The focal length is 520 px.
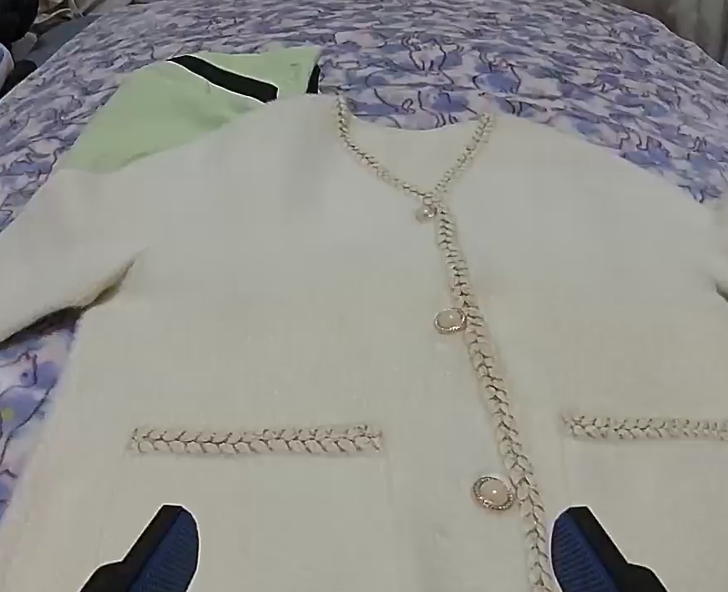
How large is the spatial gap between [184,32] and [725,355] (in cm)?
101.5

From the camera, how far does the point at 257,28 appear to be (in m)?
0.856

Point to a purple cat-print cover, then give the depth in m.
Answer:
(539, 37), 0.819 m

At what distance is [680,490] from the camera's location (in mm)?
241

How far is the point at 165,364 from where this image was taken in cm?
32.4

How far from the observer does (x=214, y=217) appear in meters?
0.426

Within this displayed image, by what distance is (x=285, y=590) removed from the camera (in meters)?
0.210

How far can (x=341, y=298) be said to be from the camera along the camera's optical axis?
1.200ft

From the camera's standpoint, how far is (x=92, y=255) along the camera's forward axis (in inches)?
15.47

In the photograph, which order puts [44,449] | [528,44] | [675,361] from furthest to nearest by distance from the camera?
[528,44] → [675,361] → [44,449]

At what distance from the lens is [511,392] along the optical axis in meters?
0.300

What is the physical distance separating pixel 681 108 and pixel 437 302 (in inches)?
24.69

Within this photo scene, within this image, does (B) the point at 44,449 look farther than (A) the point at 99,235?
No

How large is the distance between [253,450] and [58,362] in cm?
19.4

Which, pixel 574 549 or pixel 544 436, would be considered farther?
pixel 544 436

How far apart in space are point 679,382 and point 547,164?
28.1cm

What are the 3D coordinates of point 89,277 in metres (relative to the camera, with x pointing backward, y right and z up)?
(-0.375, -0.221, 0.022)

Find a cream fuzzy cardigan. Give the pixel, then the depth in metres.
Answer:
(289, 313), 0.355 metres

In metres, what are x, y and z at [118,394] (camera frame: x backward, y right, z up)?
(-0.305, -0.161, -0.060)

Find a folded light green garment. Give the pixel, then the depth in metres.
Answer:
(172, 113), 0.551 metres
